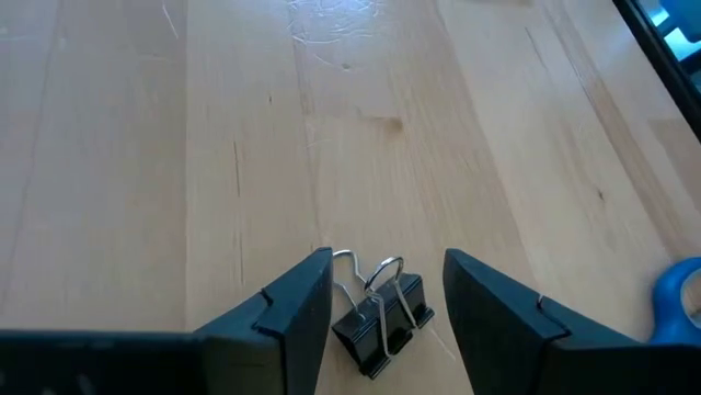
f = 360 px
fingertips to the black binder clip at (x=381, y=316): 1.9 centimeters.
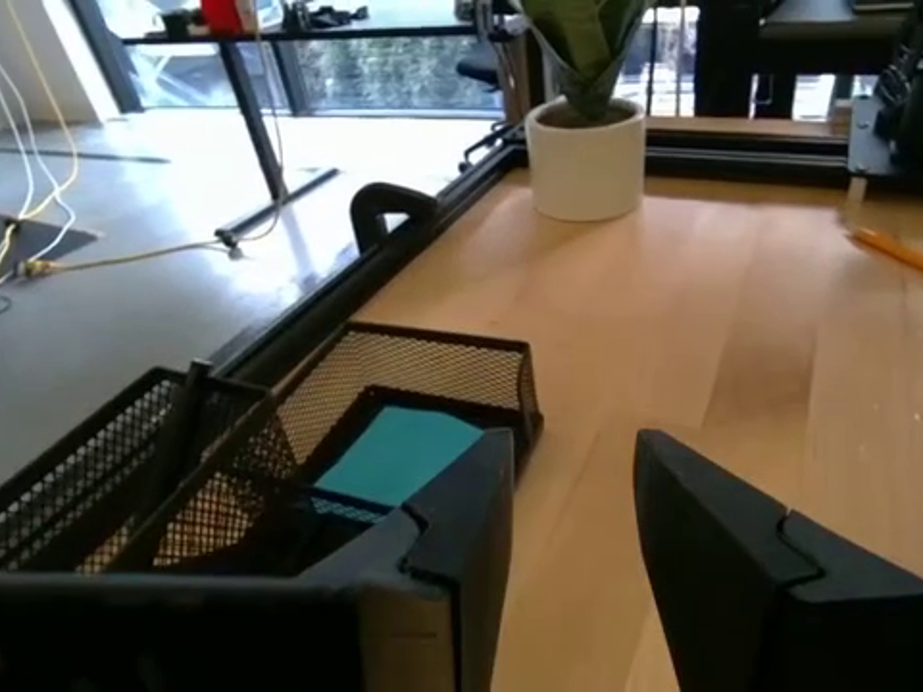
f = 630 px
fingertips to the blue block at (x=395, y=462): 19.9 centimeters.
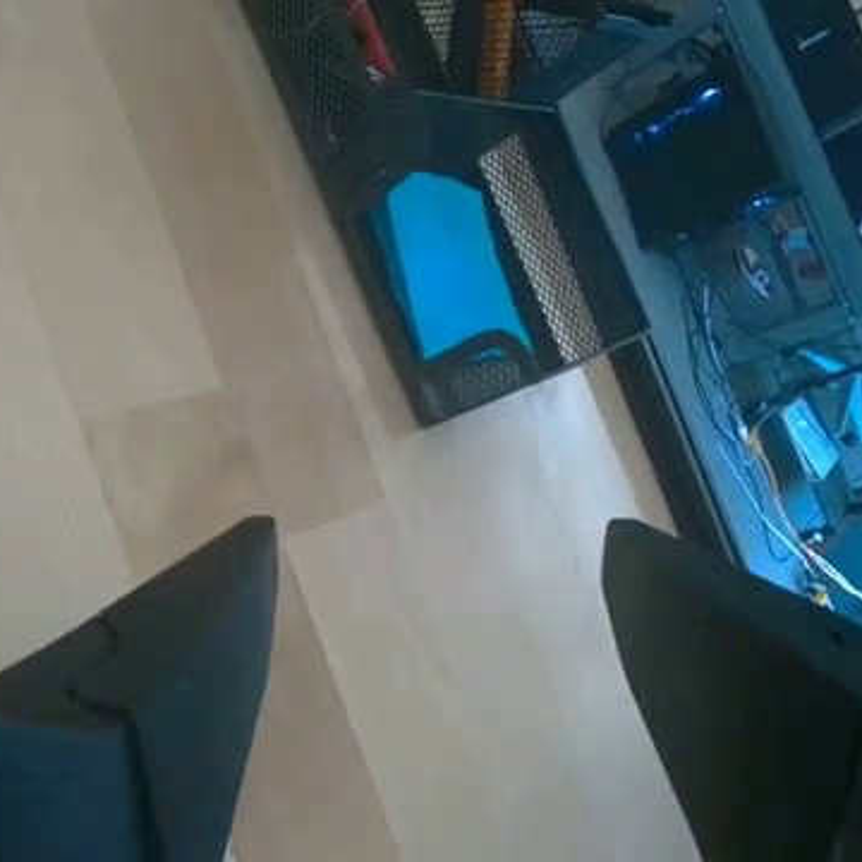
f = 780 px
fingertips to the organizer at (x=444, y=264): 21.5 centimeters.
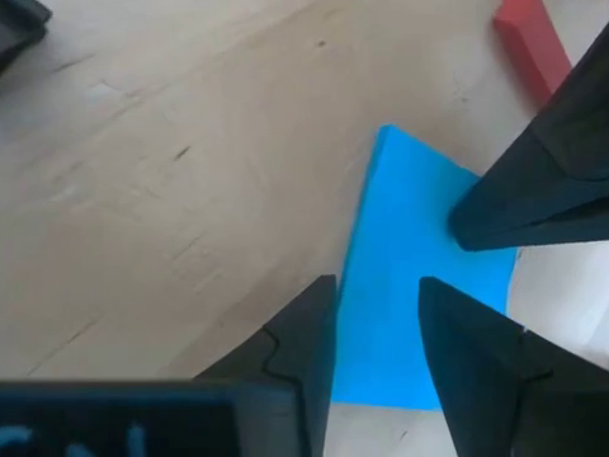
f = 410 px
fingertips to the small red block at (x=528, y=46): 10.2 centimeters.
